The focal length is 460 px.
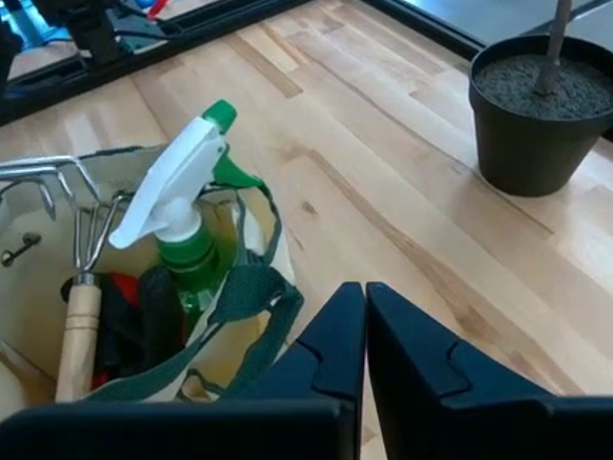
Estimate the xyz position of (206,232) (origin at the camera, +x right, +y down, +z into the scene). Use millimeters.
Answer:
(-58, 1, 276)

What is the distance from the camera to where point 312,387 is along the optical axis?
0.061 metres

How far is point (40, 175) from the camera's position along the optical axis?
0.283 m

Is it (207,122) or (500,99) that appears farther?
(500,99)

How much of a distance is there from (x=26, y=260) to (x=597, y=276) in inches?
15.59

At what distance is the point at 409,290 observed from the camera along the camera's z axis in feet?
1.188

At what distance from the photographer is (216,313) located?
21.3cm

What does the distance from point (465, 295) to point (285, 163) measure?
224mm

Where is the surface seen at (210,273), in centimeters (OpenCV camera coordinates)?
(-5.7, 2.6, 28.2)

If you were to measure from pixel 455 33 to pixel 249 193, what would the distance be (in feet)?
1.393

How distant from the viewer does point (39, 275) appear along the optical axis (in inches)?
11.62

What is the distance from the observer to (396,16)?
2.078ft

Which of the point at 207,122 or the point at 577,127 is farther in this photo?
the point at 577,127

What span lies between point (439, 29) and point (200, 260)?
46.5 centimetres

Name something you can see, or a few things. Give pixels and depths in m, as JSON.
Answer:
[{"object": "wooden-handled fork", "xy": [82, 316], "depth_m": 0.259}, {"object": "green spray bottle", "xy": [180, 203], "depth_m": 0.256}]

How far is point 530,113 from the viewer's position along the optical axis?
0.349 metres

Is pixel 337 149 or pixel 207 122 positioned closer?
pixel 207 122

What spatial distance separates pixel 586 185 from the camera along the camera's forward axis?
40.0 cm
